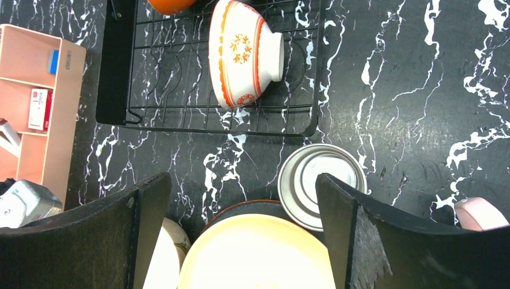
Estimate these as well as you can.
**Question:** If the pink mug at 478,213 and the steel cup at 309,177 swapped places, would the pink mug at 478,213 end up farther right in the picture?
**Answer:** no

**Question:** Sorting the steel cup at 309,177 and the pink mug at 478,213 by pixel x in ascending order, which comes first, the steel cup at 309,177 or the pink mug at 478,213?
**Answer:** the steel cup

